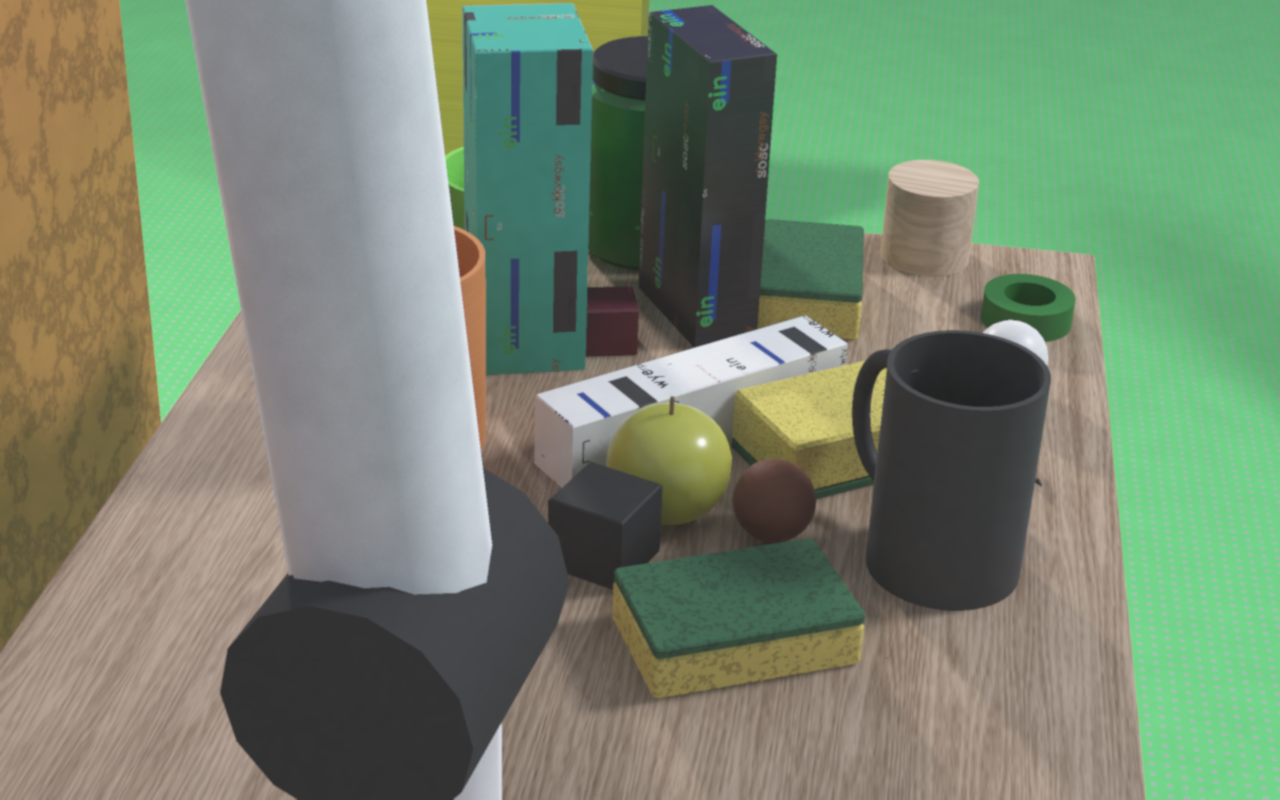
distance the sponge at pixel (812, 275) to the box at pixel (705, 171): 11.7 centimetres
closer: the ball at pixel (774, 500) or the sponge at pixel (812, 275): the ball
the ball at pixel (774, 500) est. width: 4.2 centimetres
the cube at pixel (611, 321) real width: 3.1 centimetres
